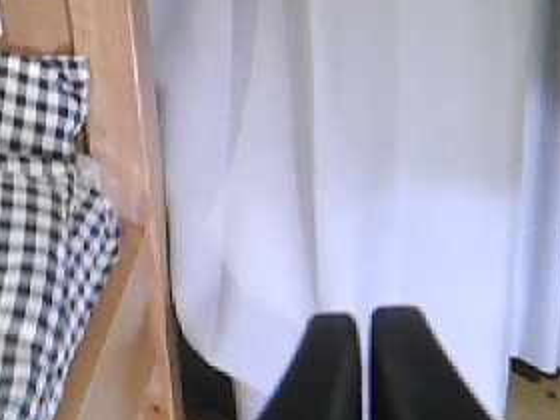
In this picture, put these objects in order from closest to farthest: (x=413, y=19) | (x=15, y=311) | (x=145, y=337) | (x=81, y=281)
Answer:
(x=15, y=311) → (x=81, y=281) → (x=413, y=19) → (x=145, y=337)

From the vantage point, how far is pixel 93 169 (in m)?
1.000

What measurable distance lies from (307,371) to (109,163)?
93.4cm

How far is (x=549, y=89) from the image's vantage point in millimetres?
1145

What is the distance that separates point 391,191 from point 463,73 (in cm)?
15.5

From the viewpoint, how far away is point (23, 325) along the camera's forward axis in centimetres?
77.2

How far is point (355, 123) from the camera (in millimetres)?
1036

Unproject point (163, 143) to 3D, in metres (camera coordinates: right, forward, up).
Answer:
(-0.126, 1.084, 0.073)

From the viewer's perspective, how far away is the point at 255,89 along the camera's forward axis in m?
1.070

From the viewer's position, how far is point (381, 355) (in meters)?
0.106

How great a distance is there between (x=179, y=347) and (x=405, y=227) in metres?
0.327

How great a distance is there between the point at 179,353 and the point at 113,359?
1.027 feet

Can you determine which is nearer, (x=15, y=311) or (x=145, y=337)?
(x=15, y=311)

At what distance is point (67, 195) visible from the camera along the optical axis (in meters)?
0.902

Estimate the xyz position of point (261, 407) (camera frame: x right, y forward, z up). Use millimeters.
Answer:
(-21, 1229, -238)

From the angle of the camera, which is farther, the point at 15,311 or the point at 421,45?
the point at 421,45

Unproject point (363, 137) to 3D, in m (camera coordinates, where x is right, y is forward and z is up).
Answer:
(0.089, 1.049, 0.078)

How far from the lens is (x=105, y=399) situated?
3.030 ft

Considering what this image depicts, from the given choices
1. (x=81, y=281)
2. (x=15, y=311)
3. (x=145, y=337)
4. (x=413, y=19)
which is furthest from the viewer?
(x=145, y=337)

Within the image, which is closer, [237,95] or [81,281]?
[81,281]

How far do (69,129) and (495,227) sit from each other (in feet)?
1.548

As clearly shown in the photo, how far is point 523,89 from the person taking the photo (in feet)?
3.378

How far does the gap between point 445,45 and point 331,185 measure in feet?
0.628
